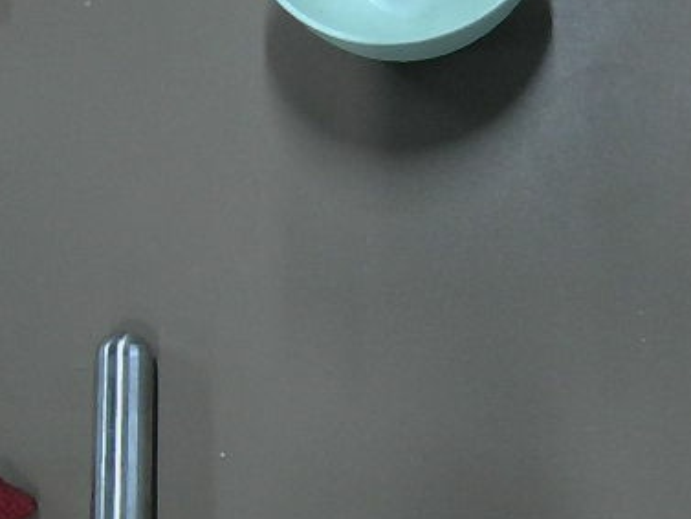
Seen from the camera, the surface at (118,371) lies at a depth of 37.8 centimeters.
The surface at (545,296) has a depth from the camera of 36.3 centimeters.
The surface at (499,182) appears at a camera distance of 37.8 centimeters.
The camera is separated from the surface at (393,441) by 36.3 centimeters.
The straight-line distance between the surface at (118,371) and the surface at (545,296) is 18.9 centimeters.
